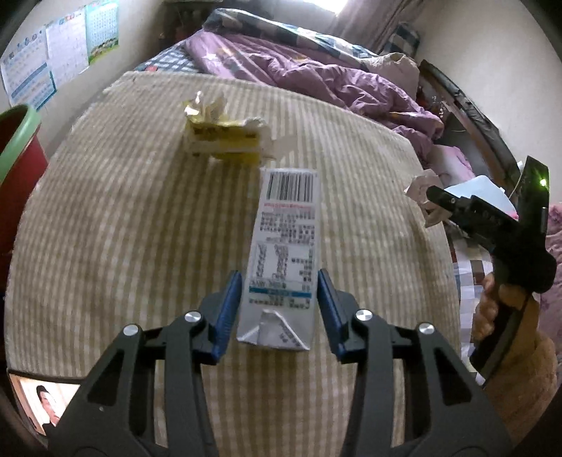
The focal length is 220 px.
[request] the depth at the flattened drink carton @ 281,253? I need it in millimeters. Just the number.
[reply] 117
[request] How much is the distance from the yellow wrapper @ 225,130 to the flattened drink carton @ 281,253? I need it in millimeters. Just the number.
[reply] 114
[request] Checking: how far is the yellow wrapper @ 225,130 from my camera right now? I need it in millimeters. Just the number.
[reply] 165
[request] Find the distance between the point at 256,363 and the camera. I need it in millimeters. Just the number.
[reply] 125
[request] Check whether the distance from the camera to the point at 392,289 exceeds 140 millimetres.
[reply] yep
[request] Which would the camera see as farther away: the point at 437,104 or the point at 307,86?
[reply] point at 437,104
